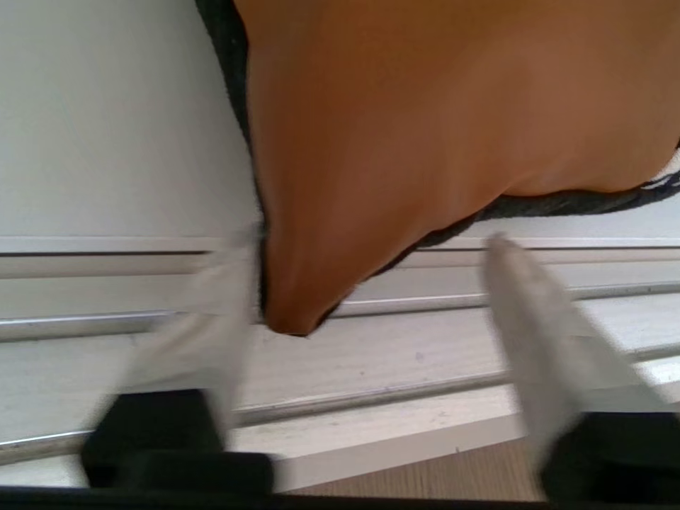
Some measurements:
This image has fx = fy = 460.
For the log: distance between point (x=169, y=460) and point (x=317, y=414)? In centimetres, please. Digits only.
14.9
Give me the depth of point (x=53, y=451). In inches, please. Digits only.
6.8
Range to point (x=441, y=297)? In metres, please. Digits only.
0.261
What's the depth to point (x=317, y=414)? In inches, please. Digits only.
8.5
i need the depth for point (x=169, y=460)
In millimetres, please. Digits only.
73
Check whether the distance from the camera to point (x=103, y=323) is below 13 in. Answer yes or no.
yes
